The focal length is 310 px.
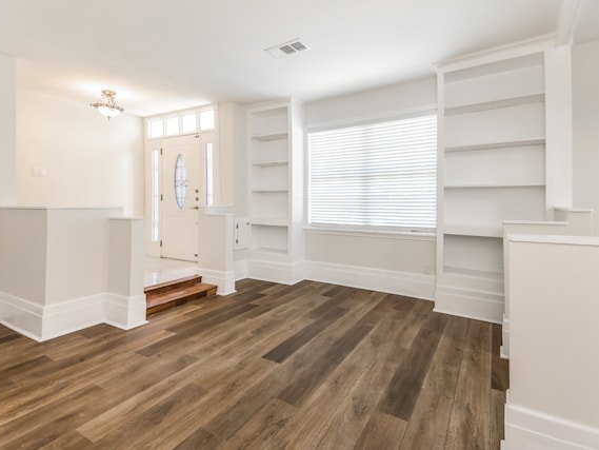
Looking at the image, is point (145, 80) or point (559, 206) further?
point (145, 80)

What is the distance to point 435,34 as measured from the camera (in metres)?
2.75

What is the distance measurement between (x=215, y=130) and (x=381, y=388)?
4.25 metres

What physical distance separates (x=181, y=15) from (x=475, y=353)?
11.7ft

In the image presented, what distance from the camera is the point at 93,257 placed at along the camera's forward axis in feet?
10.0

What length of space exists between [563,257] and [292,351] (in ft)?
6.23

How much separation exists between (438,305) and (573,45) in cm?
291

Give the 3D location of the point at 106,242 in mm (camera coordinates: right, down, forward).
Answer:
(-1873, 174, 3133)

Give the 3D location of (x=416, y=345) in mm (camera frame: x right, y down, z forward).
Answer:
(981, 1004, 2582)

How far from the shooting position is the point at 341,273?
14.7 ft

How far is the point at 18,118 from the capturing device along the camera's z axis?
4.24 meters

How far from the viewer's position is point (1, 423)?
1.70 metres

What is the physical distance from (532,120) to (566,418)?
9.41 feet

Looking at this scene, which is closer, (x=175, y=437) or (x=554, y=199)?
(x=175, y=437)

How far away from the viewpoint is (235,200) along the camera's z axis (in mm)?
4789

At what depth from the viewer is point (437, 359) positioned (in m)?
2.33

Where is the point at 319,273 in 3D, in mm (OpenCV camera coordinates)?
(309, 729, 4710)

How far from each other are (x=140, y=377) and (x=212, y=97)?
375 cm

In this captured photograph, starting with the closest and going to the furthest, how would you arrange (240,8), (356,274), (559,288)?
(559,288) → (240,8) → (356,274)

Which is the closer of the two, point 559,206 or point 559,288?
point 559,288

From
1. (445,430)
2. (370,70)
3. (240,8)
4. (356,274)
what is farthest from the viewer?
(356,274)

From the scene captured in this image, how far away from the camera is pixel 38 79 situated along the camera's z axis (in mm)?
3954

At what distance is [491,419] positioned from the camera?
5.45 feet
